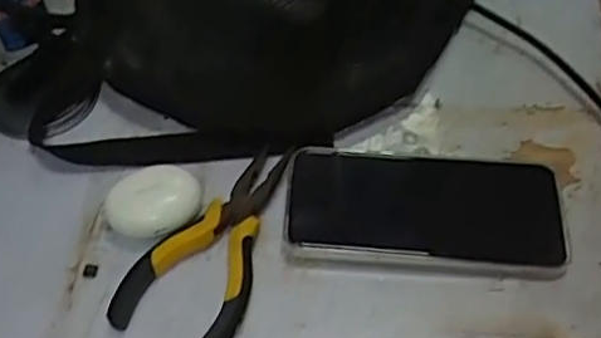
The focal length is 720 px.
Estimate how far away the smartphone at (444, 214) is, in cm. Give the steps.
Opposite edges: (286, 201), (565, 223)
Real size across the view ≈ 17.1 cm
Size in pixels = √((565 − 286)² + (223 − 201)²) = 280 px
Depth = focal length × real size / size in pixels = 720 × 17.1 / 280 = 44.0 cm
